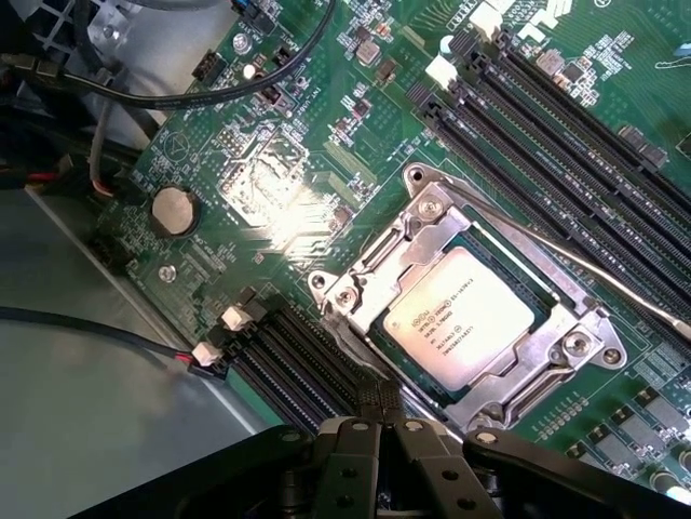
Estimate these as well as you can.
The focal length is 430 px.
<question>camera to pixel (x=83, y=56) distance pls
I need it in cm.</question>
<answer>19.5 centimetres</answer>
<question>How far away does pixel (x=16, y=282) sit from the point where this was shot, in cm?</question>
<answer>14.8 centimetres</answer>
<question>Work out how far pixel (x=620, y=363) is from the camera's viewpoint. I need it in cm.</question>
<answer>14.4 centimetres</answer>
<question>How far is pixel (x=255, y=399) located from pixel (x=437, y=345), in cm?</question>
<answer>8.0 centimetres</answer>
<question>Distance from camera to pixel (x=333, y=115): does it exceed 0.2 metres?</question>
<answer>no</answer>
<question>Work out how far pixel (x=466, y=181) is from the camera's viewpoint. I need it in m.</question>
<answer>0.151 metres</answer>
